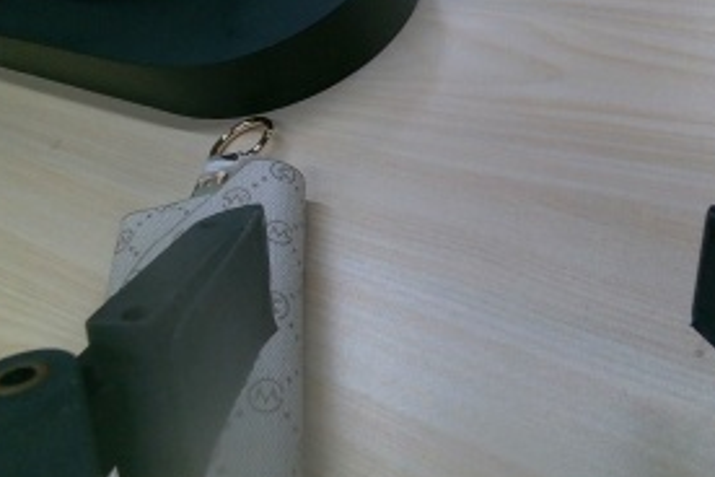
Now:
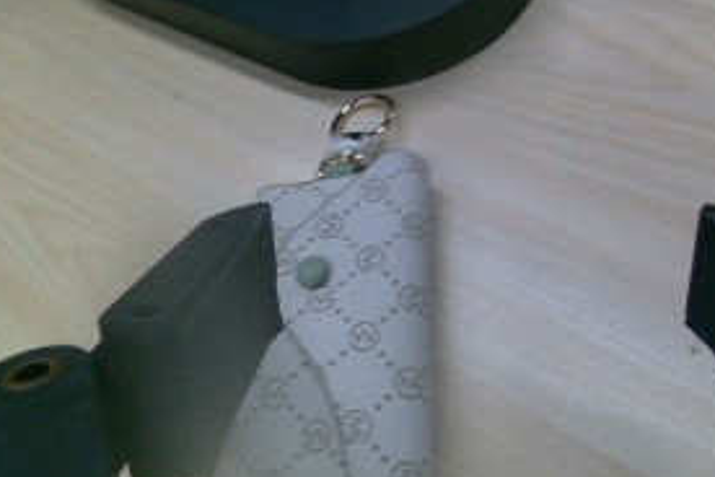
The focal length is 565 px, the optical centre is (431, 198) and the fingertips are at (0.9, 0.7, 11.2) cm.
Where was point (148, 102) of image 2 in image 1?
[26, 154]
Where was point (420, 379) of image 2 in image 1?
[280, 391]
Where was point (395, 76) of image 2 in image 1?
[274, 98]
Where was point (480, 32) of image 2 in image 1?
[359, 47]
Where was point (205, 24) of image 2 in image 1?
[82, 68]
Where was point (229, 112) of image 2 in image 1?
[107, 154]
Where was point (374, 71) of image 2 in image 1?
[253, 94]
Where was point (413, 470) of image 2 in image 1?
out of view
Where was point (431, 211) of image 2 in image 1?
[304, 220]
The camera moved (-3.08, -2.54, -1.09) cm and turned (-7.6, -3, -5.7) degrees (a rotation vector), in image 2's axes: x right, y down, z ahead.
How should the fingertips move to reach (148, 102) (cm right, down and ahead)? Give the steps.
Match in image 1: (26, 154)
Lens distortion: small
With the camera's turn undone = (26, 154) rotated by (7.6, 3, 5.7) degrees = (70, 42)
Disparity in x = 70 - 148 = -78 px
Pixels from centre = 70 - 431 = -361 px
Depth = (focal length * move right - pixels from centre * move ahead) / disparity = (565 * (-3.08) - (-361) * (-1.09)) / (-78) = (-1740.2 - 393.49) / (-78) = -2133.69 / (-78) = 27.4 cm
Right of the camera = (x - centre x) * depth / focal length = (148 - 431) * 27.4 / 565 = -13.7 cm
Down from the camera = (y - centre y) * depth / focal length = (102 - 198) * 27.4 / 565 = -4.7 cm
From the fingertips = (right, down, depth) - fingertips = (-13.7, -4.7, 27.4) - (0.9, 0.7, 11.2) = (-14.6, -5.4, 16.2) cm
Would the fingertips close on that exact spot? no
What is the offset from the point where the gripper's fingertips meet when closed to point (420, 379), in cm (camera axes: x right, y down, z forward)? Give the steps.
Match in image 1: (280, 391)
Lens distortion: small
With the camera's turn undone = (280, 391) rotated by (7.6, 3, 5.7) degrees = (302, 295)
Disparity in x = 302 - 420 = -118 px
Pixels from centre = 302 - 431 = -129 px
Depth = (focal length * move right - pixels from centre * move ahead) / disparity = (565 * (-3.08) - (-129) * (-1.09)) / (-118) = (-1740.2 - 140.61) / (-118) = -1880.81 / (-118) = 15.9 cm
Right of the camera = (x - centre x) * depth / focal length = (420 - 431) * 15.9 / 565 = -0.3 cm
Down from the camera = (y - centre y) * depth / focal length = (379 - 198) * 15.9 / 565 = 5.1 cm
From the fingertips = (right, down, depth) - fingertips = (-0.3, 5.1, 15.9) - (0.9, 0.7, 11.2) = (-1.2, 4.4, 4.7) cm
Would the fingertips close on that exact spot? no
